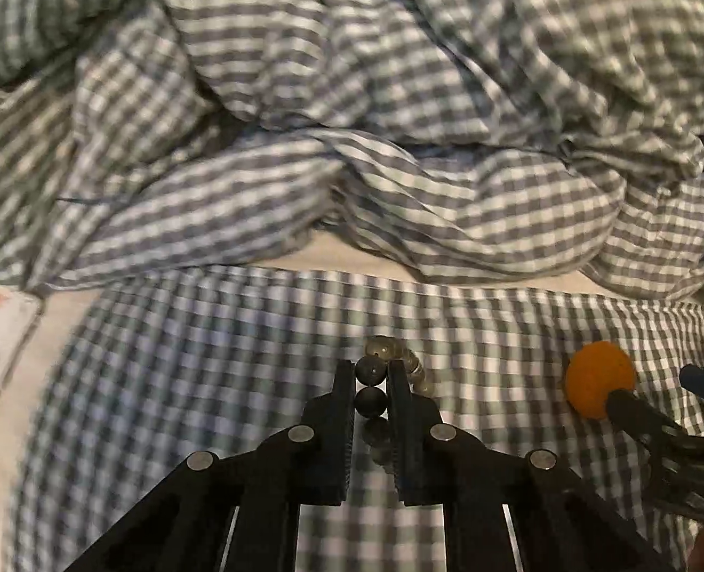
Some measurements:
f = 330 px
Q: Which is more close to camera, the spot at (x=461, y=556) or the spot at (x=269, y=74)?
A: The spot at (x=461, y=556)
Q: I'd like the distance from the camera to the spot at (x=255, y=248). Answer in millimeters.
A: Approximately 231 millimetres
Q: Is the spot at (x=169, y=355) less than 430 millimetres out from the lens? (Y/N)
A: Y
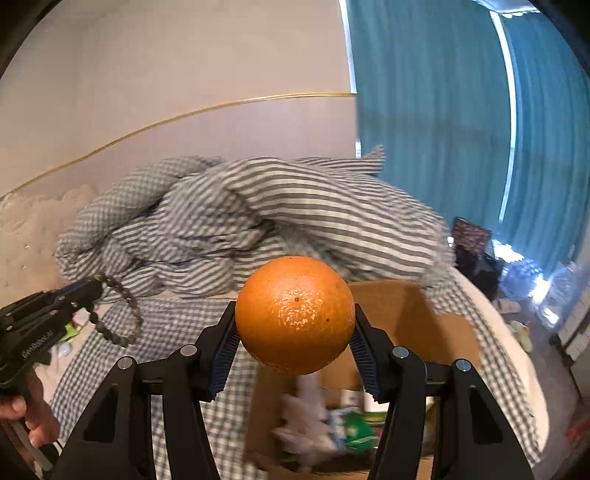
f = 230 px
Q: Which is more close to camera, the spot at (x=357, y=438) or the spot at (x=103, y=280)?
A: The spot at (x=103, y=280)
Q: I'd like the distance from the camera to the spot at (x=449, y=163). Answer in millimeters.
A: Approximately 1333 millimetres
Q: Is the spot at (x=395, y=367) less than 30 millimetres out from the lens? (Y/N)
A: N
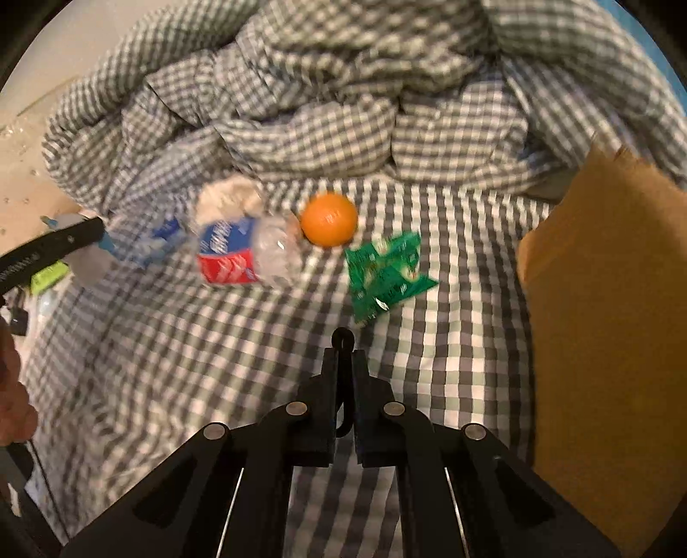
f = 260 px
Q: Which is more close to camera, the spot at (x=191, y=225) or the spot at (x=481, y=389)?
A: The spot at (x=481, y=389)
Q: I'd like the distance from the camera to the spot at (x=511, y=209). Answer in millimeters.
A: Approximately 253 millimetres
Q: Is the spot at (x=243, y=347) less than 86 millimetres out from the lens? (Y/N)
A: N
